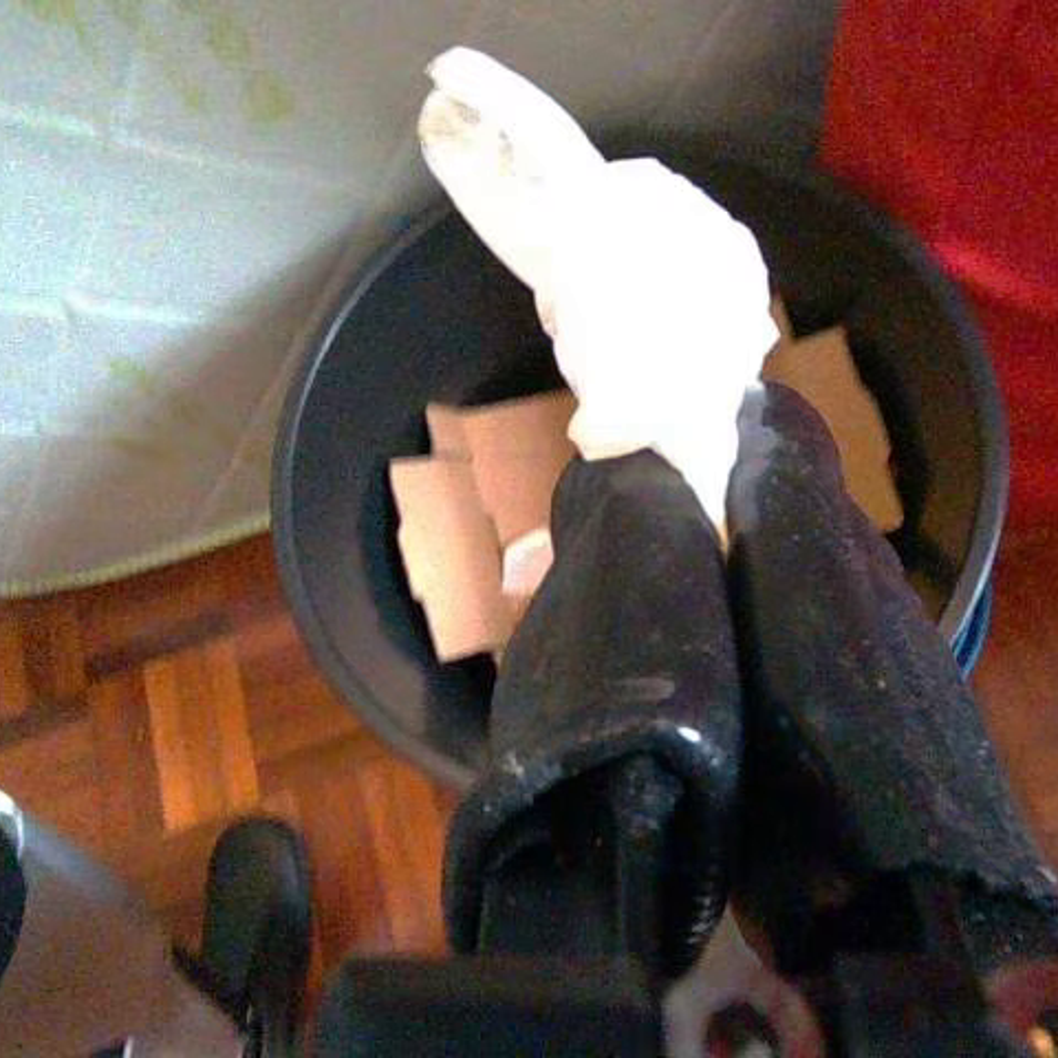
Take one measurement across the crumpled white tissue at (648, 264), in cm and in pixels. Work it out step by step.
Actual span: about 2.3 cm
Edges: (540, 321), (734, 221)
Apparent span = sqrt((734 - 540)^2 + (321 - 221)^2) = 218 px
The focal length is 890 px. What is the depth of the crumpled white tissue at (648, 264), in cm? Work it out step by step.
Distance = focal length * actual span / apparent span = 890 * 2.3 / 218 = 9.4 cm
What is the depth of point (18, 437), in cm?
48.1
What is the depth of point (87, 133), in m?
0.330
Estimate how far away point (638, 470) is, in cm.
7.3
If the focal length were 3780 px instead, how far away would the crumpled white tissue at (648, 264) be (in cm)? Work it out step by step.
Distance = focal length * actual span / apparent span = 3780 * 2.3 / 218 = 39.9 cm
